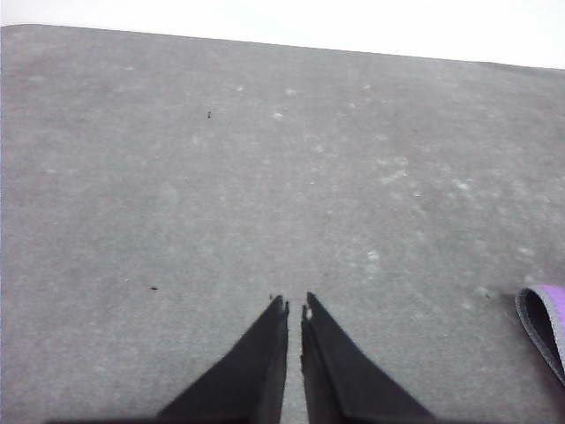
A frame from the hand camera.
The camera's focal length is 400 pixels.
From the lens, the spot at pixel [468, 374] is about 22.9 cm away.
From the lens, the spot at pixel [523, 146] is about 47.2 cm away.
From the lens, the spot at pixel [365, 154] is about 42.2 cm away.
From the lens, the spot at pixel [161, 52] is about 60.6 cm away.
